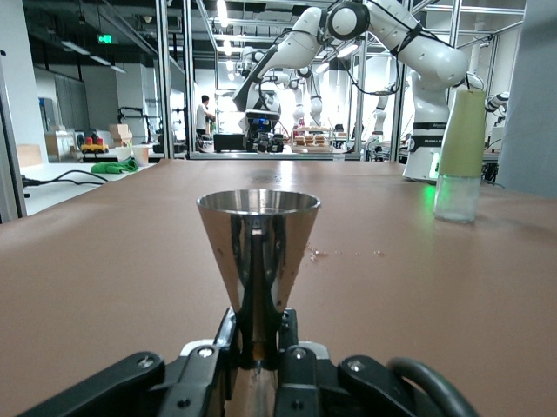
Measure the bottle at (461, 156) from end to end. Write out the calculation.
Actual size ≈ 22.8 cm
Edges: (453, 220), (470, 90)
Size in the image = √((470 - 453)² + (220 - 90)²) = 131 px
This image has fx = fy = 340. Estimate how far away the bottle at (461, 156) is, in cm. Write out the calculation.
Distance = focal length × actual size / size in the image = 340 × 22.8 / 131 = 59.2 cm
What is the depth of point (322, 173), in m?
1.28
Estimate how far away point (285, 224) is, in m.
0.12
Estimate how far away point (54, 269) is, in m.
0.39
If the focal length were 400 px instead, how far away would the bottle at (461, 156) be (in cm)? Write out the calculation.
Distance = focal length × actual size / size in the image = 400 × 22.8 / 131 = 69.6 cm
